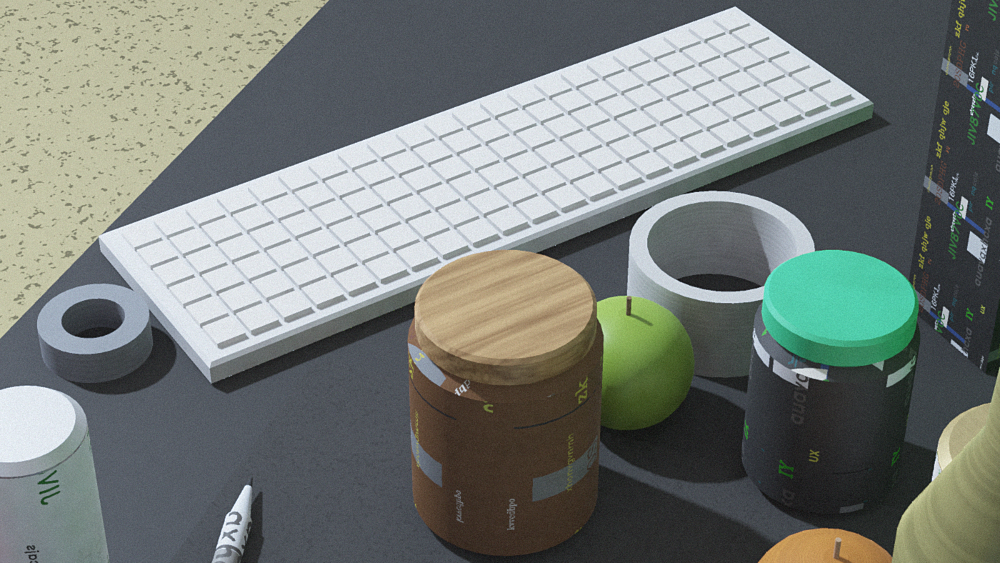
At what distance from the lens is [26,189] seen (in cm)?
253.1

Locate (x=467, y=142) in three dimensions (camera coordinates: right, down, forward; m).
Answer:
(-0.018, -0.079, 1.196)

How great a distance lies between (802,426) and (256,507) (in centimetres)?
25.6

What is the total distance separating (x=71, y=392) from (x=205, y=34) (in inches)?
70.98

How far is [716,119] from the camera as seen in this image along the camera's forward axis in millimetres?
1215

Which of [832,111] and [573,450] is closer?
[573,450]

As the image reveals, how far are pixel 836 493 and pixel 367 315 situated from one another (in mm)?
267

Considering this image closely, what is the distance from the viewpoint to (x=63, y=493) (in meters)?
0.834

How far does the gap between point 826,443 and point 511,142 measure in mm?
321

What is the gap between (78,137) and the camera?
103.04 inches

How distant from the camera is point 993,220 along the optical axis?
40.16 inches

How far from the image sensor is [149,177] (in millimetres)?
2550

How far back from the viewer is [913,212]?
117.3 cm

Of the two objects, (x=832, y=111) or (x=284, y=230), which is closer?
(x=284, y=230)

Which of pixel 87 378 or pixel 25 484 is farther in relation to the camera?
pixel 87 378

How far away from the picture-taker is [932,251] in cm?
107.2

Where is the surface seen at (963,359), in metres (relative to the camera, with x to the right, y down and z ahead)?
(0.235, 0.039, 1.075)

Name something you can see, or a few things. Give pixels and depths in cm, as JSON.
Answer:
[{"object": "jar", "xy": [831, 381], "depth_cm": 92.9}]
